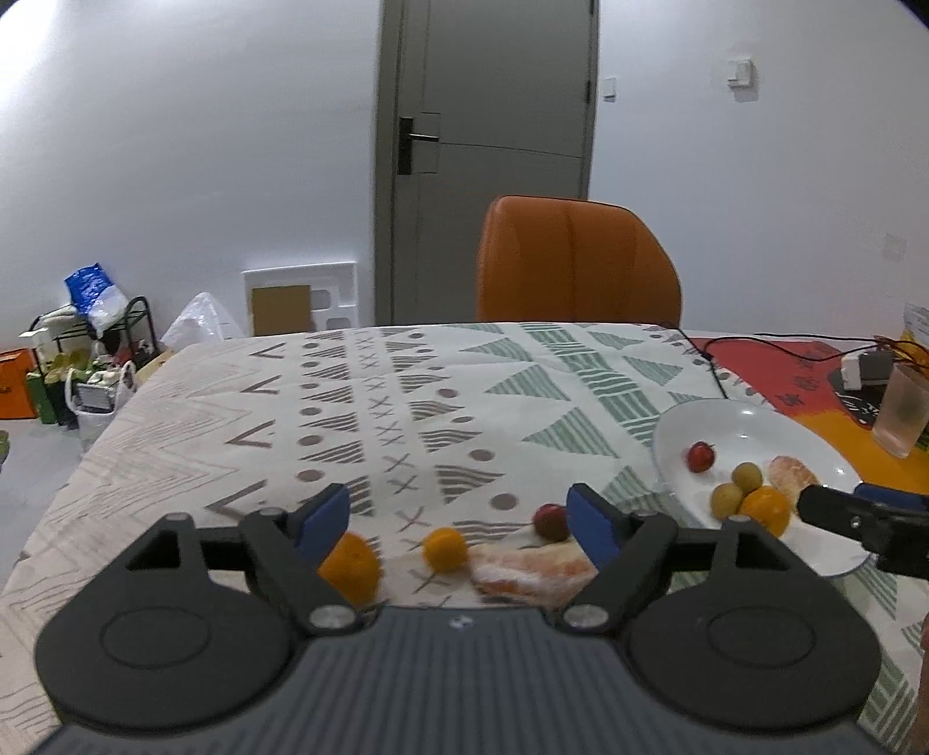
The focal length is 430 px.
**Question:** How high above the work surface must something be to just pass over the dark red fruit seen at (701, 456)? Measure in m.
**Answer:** The top of the dark red fruit seen at (701, 456) is 0.024 metres above the work surface.

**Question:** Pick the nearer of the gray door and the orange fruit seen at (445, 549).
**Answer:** From the camera's viewpoint, the closer of the gray door and the orange fruit seen at (445, 549) is the orange fruit.

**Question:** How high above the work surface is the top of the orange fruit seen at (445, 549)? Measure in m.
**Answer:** Measured up from the work surface, the highest point of the orange fruit seen at (445, 549) is at 0.018 metres.

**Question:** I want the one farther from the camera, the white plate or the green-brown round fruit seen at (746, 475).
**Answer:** Checking the white plate against the green-brown round fruit seen at (746, 475), the farther from the camera turns out to be the white plate.

